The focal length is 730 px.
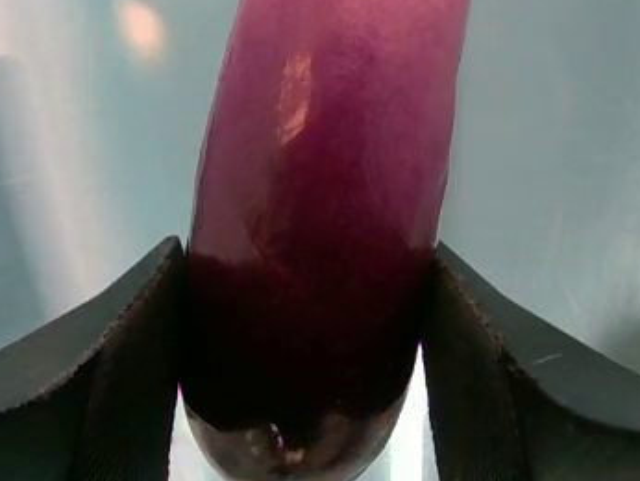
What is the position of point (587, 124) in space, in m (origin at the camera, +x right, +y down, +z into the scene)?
(0.073, -0.033, 0.199)

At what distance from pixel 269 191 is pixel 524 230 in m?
0.11

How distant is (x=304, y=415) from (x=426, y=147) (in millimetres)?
54

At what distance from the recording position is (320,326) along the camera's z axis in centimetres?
12.9

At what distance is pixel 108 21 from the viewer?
22.6 cm

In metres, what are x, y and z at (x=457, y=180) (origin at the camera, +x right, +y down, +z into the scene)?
(0.039, -0.018, 0.209)

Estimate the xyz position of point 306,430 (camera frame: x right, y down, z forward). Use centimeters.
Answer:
(-0.3, 3.5, 13.8)

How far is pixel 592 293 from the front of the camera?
0.20 meters

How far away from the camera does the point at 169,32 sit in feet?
0.74

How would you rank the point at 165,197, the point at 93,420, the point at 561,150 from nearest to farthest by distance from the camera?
the point at 93,420
the point at 561,150
the point at 165,197

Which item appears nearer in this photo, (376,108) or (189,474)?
(376,108)

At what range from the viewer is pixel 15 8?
226mm

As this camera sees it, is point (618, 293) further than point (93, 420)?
Yes

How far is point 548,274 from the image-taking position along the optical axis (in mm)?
208

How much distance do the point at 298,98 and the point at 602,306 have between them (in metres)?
0.12

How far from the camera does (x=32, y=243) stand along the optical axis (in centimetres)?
22.5

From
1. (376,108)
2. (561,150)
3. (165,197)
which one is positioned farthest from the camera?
(165,197)

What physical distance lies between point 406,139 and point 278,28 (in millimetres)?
29

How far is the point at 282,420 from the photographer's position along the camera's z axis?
13.5cm

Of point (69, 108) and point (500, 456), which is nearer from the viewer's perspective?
point (500, 456)

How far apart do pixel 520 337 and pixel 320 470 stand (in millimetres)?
64

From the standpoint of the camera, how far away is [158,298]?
117 millimetres

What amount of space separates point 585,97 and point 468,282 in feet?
0.33
